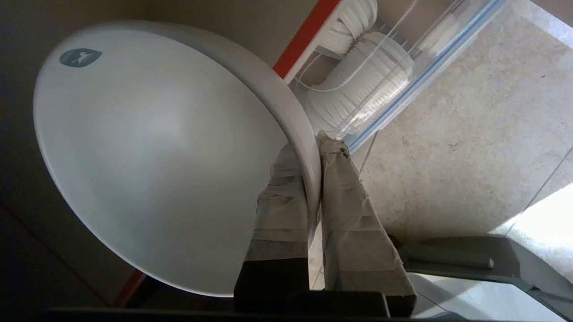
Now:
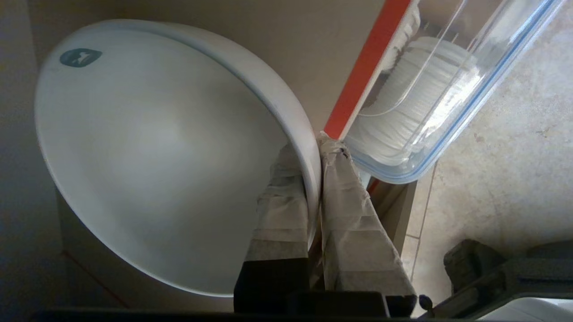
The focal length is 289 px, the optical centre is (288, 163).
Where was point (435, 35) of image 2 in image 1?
[384, 32]
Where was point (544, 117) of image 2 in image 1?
[456, 133]
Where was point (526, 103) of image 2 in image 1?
[446, 119]
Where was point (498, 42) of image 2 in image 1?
[430, 53]
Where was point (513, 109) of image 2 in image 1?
[436, 122]
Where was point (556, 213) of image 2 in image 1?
[448, 214]
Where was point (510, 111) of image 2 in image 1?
[433, 122]
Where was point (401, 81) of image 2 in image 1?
[350, 66]
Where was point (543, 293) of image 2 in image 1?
[425, 270]
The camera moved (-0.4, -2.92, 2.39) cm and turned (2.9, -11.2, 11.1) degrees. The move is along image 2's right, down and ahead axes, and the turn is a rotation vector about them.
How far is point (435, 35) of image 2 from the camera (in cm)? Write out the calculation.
Same point in image 1: (384, 32)
Lens distortion: small
With the camera's turn undone = (384, 32) rotated by (-2.9, 11.2, -11.1) degrees = (420, 17)
Disparity in y = 17 - 35 = -18 px
Pixels from centre = 17 - 163 = -146 px
Depth = (focal length * move down - pixels from centre * move ahead) / disparity = (289 * (-2.92) - (-146) * 2.39) / (-18) = (-843.88 - (-348.94)) / (-18) = -494.94 / (-18) = 27.5 cm
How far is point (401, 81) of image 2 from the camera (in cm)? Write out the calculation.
Same point in image 1: (350, 66)
Lens distortion: small
With the camera's turn undone = (350, 66) rotated by (-2.9, 11.2, -11.1) degrees = (391, 61)
Disparity in y = 61 - 81 = -20 px
Pixels from centre = 61 - 163 = -102 px
Depth = (focal length * move down - pixels from centre * move ahead) / disparity = (289 * (-2.92) - (-102) * 2.39) / (-20) = (-843.88 - (-243.78)) / (-20) = -600.1 / (-20) = 30.0 cm
